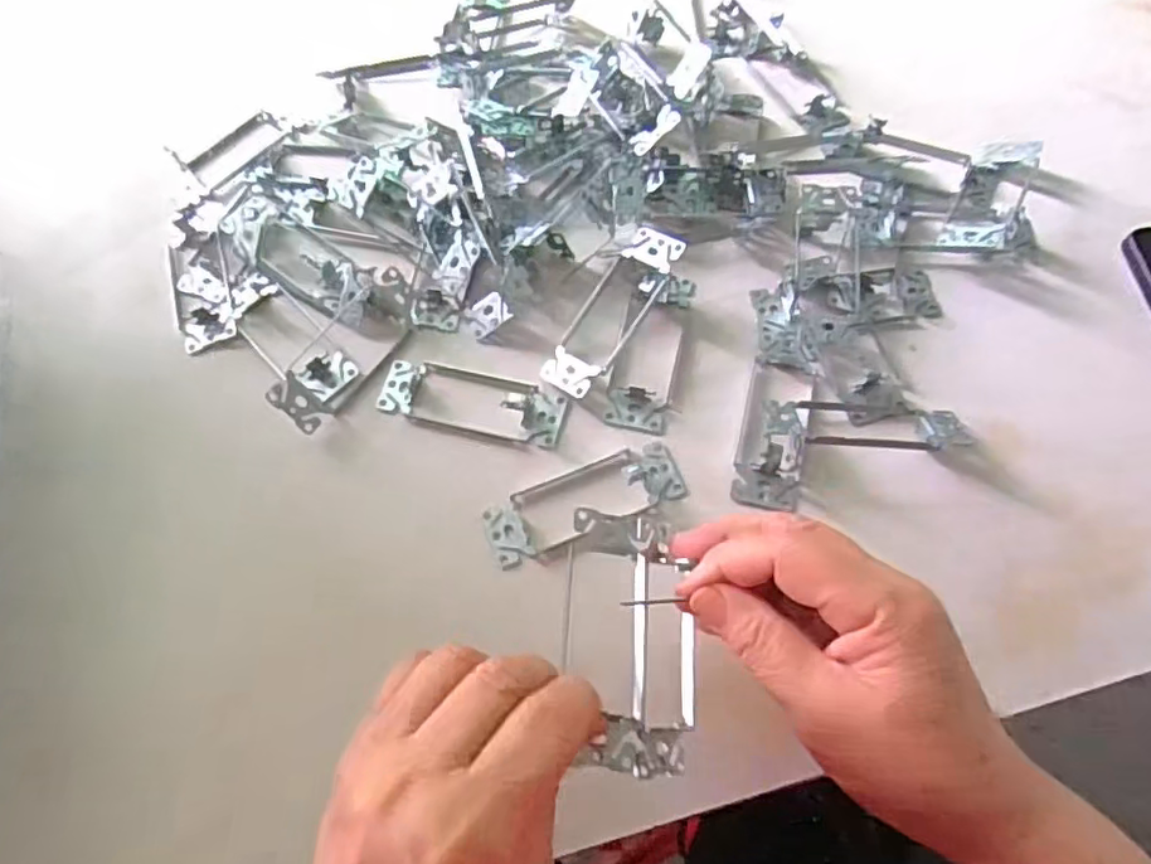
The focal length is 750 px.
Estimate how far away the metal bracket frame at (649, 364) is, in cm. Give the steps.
Endpoints: (672, 275), (640, 432)
Real span ≈ 9.2 cm
Span in pixels = sqrt((672 - 640)^2 + (432 - 275)^2) = 160 px
Distance = focal length * real span / span in pixels = 750 * 9.2 / 160 = 43.1 cm
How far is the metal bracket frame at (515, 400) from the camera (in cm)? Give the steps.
Endpoints: (382, 383), (564, 422)
Real span ≈ 10.5 cm
Span in pixels = sqrt((564 - 382)^2 + (422 - 383)^2) = 186 px
Distance = focal length * real span / span in pixels = 750 * 10.5 / 186 = 42.3 cm
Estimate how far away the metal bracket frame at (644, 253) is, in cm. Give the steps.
Endpoints: (665, 235), (559, 392)
Real span ≈ 10.9 cm
Span in pixels = sqrt((665 - 559)^2 + (392 - 235)^2) = 189 px
Distance = focal length * real span / span in pixels = 750 * 10.9 / 189 = 43.3 cm
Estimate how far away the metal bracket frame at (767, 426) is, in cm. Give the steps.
Endpoints: (783, 370), (761, 508)
Real span ≈ 7.5 cm
Span in pixels = sqrt((783 - 761)^2 + (508 - 370)^2) = 140 px
Distance = focal length * real span / span in pixels = 750 * 7.5 / 140 = 40.2 cm
